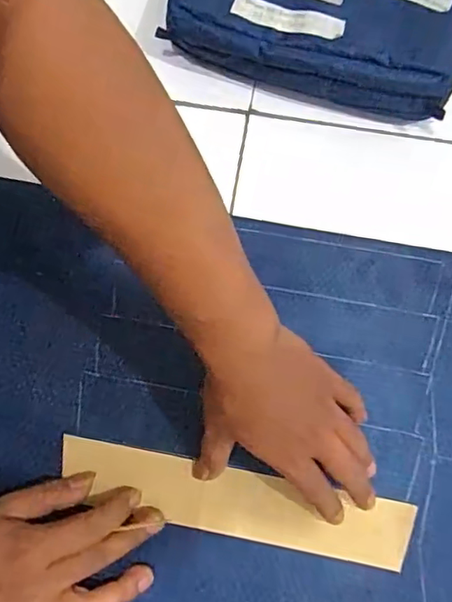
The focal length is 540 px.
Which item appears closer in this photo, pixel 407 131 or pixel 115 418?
pixel 115 418

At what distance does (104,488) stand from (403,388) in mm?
245

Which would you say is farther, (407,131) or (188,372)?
(407,131)

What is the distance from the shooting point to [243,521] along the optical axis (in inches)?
16.48

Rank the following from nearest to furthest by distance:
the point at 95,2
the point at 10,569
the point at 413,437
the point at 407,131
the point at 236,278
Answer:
the point at 95,2
the point at 236,278
the point at 10,569
the point at 413,437
the point at 407,131

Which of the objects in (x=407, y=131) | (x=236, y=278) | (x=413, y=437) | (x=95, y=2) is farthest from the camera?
(x=407, y=131)

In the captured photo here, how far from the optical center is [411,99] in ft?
1.49

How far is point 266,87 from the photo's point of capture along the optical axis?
1.603 ft

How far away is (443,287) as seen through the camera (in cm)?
45.5

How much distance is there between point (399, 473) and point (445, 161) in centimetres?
28.3

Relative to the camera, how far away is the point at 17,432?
420 millimetres

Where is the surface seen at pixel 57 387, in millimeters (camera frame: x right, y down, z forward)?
(-134, 68, 437)

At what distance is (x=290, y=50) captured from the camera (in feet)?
1.49

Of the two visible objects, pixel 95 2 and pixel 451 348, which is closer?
pixel 95 2

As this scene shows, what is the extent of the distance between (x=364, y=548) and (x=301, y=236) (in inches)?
9.54

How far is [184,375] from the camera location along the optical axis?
1.460ft

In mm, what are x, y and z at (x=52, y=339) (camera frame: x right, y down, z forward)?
(-141, 30, 442)

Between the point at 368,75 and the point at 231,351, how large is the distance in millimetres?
282

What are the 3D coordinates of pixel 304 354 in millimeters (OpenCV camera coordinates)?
(54, 36, 375)

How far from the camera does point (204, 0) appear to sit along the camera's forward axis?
1.472ft

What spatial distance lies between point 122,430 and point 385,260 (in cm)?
25.9

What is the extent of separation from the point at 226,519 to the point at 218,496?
0.054ft

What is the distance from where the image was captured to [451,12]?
1.488 ft
